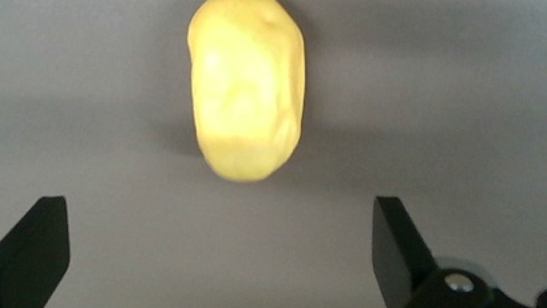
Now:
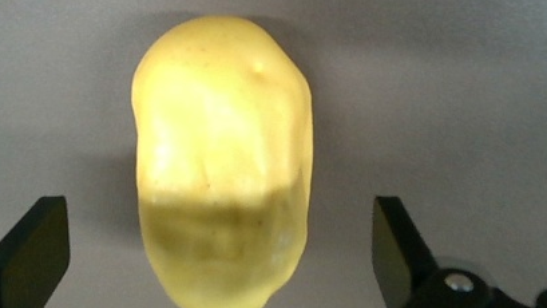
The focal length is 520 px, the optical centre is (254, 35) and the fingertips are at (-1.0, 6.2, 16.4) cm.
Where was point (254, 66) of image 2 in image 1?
[267, 16]
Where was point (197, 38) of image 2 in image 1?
out of view
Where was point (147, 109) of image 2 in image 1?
[199, 44]
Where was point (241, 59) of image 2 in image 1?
[258, 12]
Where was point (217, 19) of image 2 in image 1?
out of view
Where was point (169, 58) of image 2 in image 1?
[213, 11]
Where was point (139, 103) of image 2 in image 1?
[194, 40]
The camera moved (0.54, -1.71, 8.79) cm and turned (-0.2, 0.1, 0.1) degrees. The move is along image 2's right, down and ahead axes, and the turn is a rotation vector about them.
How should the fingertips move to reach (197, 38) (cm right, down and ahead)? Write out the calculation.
In image 1: out of view, so can't triangulate
Depth ≈ 14.8 cm
Right of the camera = (x − centre x) × depth ÷ focal length = (197 − 254) × 14.8 ÷ 520 = -1.6 cm
Down from the camera = (y − centre y) × depth ÷ focal length = (38 − 35) × 14.8 ÷ 520 = 0.1 cm
From the fingertips = (right, down, depth) − fingertips = (-1.6, 0.1, 14.8) − (-1.0, 6.2, 16.4) = (-0.6, -6.1, -1.6) cm
Would closing now pinch that exact spot? no
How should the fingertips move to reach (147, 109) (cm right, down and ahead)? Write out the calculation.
In image 1: (199, 44)
Lens distortion: small
Corrected for the turn = (199, 44) rotated by (0.2, -0.1, -0.1) degrees = (198, 42)
Shift in y = 42 − 109 = -67 px
Pixels from centre = 42 − 35 = 7 px
Depth = (focal length × move down − pixels from centre × move ahead) ÷ shift = (520 × (-1.71) − 7 × 8.79) ÷ (-67) = (-889.2 − 61.53) ÷ (-67) = -950.73 ÷ (-67) = 14.2 cm
Right of the camera = (x − centre x) × depth ÷ focal length = (147 − 254) × 14.2 ÷ 520 = -2.9 cm
Down from the camera = (y − centre y) × depth ÷ focal length = (109 − 35) × 14.2 ÷ 520 = 2.0 cm
From the fingertips = (right, down, depth) − fingertips = (-2.9, 2.0, 14.2) − (-1.0, 6.2, 16.4) = (-1.9, -4.2, -2.2) cm
Would closing now pinch that exact spot? no
